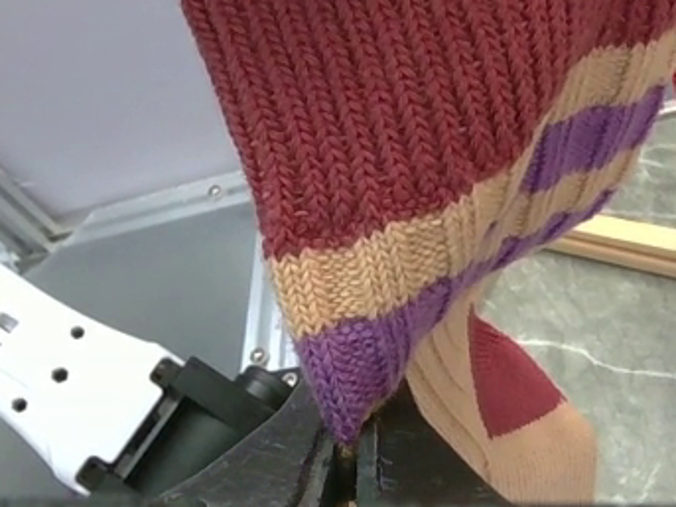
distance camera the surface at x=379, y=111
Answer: about 8.9 cm
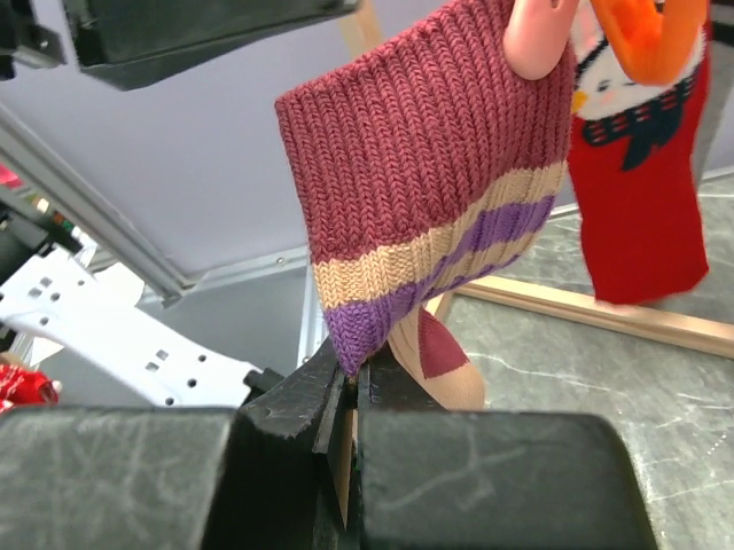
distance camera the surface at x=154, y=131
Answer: about 47.3 cm
